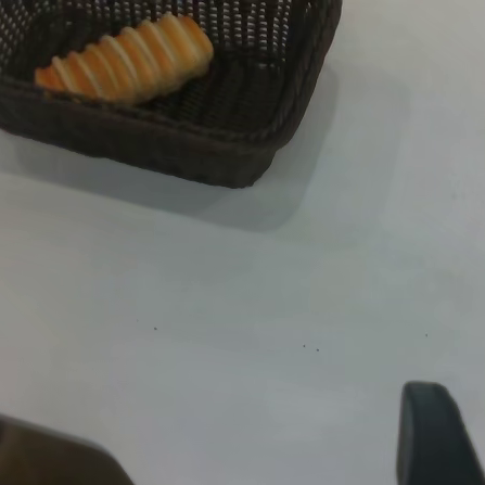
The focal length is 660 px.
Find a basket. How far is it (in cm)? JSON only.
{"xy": [216, 132], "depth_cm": 43.4}
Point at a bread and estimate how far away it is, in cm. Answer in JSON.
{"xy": [143, 64], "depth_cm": 54.5}
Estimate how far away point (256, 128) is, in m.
0.561
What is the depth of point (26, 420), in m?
0.439
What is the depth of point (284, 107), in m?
0.466
